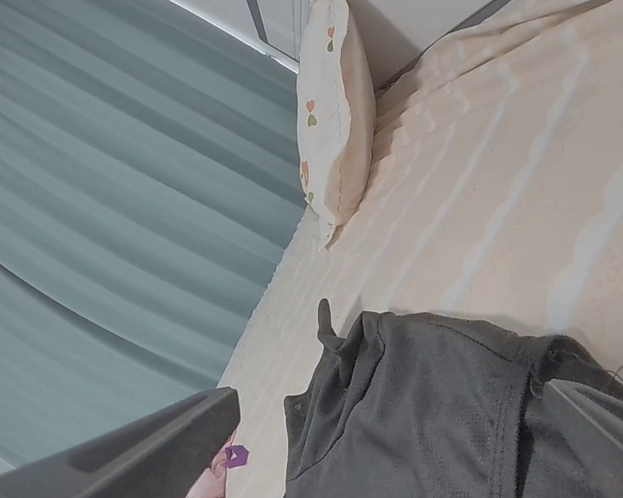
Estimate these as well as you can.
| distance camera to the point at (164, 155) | 5 feet |
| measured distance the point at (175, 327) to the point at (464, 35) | 6 feet |
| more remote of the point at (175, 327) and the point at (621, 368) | the point at (175, 327) |
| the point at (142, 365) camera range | 6 feet |
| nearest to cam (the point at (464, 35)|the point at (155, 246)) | the point at (464, 35) |
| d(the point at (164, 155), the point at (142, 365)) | 4 feet |
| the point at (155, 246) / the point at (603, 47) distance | 6 feet |
